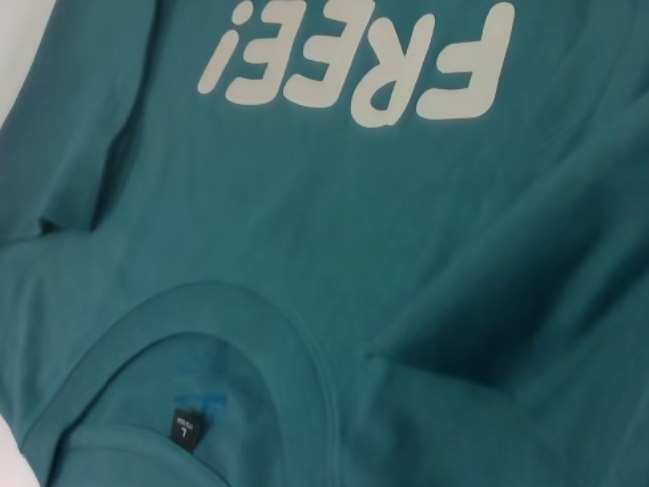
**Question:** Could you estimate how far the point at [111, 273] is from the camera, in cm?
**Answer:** About 42.0 centimetres

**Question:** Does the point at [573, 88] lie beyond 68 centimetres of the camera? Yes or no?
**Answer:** No

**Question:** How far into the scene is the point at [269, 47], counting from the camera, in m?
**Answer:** About 0.399 metres

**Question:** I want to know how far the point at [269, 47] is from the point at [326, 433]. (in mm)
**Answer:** About 195 millimetres

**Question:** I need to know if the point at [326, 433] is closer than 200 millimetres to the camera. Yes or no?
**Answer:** No

